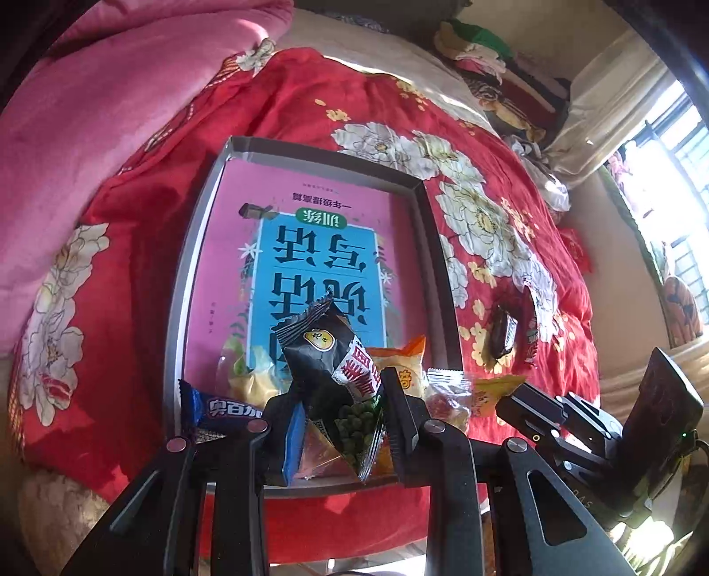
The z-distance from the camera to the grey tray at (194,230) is 7.2 inches.
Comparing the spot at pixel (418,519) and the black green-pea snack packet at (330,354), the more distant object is the spot at pixel (418,519).
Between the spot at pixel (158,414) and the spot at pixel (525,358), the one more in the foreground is the spot at pixel (158,414).
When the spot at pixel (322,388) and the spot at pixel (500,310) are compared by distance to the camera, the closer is the spot at pixel (322,388).
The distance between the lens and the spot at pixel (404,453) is 2.8 inches.
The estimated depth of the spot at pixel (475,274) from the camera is 12.1 inches.
